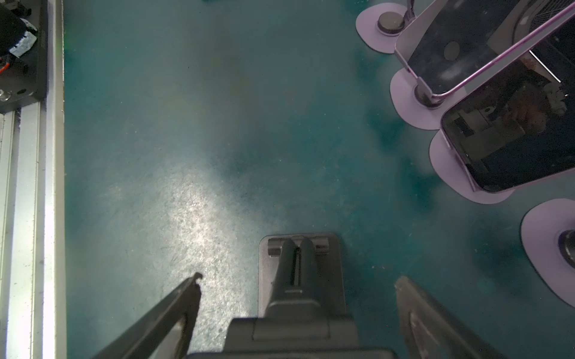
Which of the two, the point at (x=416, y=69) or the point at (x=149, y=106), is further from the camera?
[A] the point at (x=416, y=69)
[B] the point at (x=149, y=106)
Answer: [B] the point at (x=149, y=106)
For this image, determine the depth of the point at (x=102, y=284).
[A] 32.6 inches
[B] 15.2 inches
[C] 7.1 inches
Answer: [C] 7.1 inches
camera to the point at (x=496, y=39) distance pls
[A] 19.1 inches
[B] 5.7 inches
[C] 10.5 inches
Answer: [B] 5.7 inches
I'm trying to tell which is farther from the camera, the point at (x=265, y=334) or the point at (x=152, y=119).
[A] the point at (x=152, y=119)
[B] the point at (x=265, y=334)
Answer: [A] the point at (x=152, y=119)
